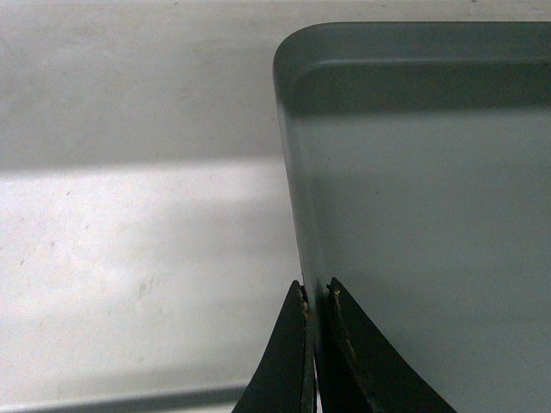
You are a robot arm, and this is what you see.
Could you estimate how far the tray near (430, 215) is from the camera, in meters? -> Approx. 0.122 m.
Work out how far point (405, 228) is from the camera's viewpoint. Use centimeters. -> Approx. 11.9 cm.
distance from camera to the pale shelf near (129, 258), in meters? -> Approx. 0.187 m.
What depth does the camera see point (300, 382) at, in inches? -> Approx. 2.5 in.
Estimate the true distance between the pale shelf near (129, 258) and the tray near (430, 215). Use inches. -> Approx. 6.0 in.
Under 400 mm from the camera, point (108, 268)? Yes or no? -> Yes.
